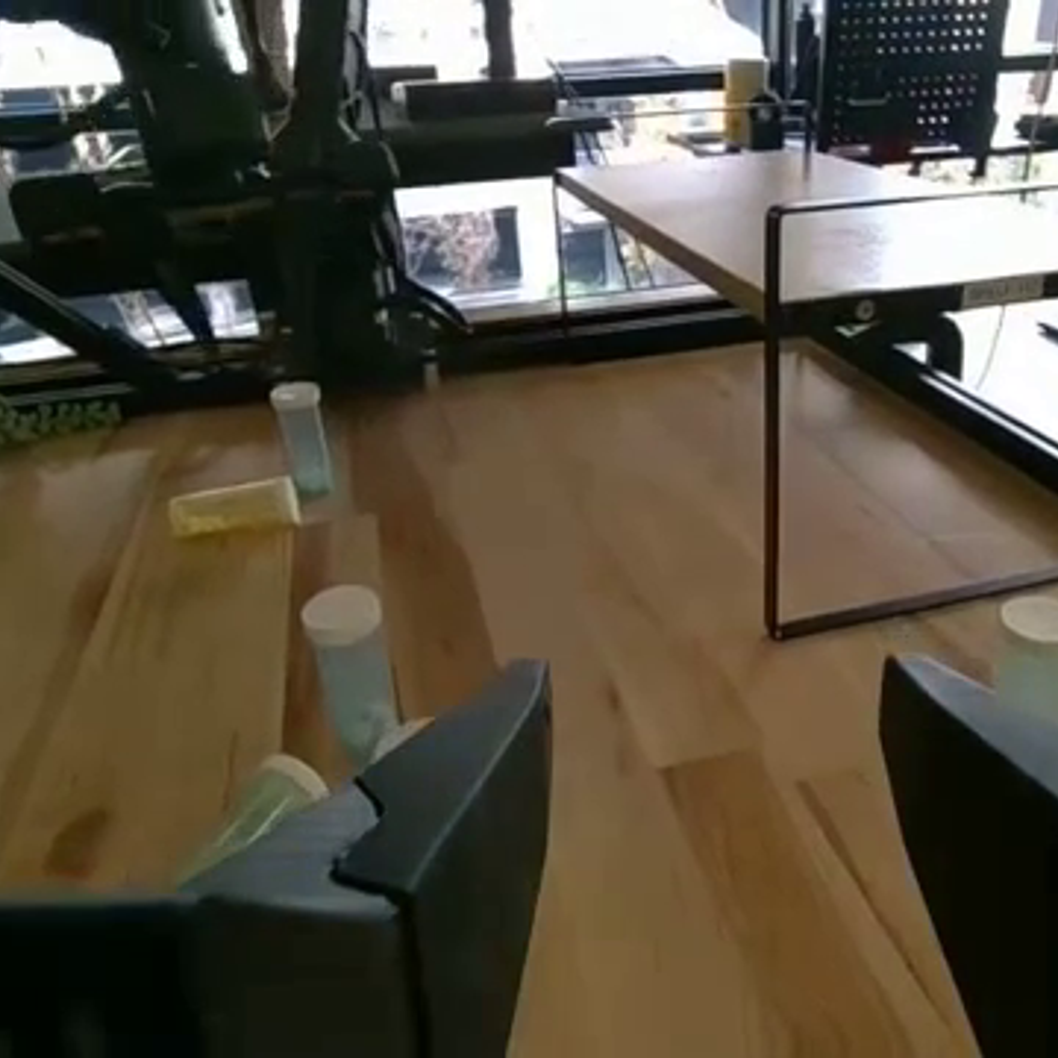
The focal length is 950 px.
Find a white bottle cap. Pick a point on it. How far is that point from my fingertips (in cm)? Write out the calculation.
Where the fingertips would meet: at (735, 691), depth: about 10.9 cm
White bottle cap: at (345, 606), depth: about 33.6 cm
Ahead = object depth - fingertip depth = 33.6 - 10.9 = 22.7 cm
Right of the fingertips: about -11.6 cm
Down from the fingertips: about 0.9 cm
Total distance = sqrt(ahead^2 + right^2 + down^2) = sqrt(22.7^2 + (-11.6)^2 + 0.9^2) = 25.5 cm
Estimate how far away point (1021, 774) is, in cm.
7.6
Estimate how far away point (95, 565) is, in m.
0.492
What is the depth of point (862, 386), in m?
0.685
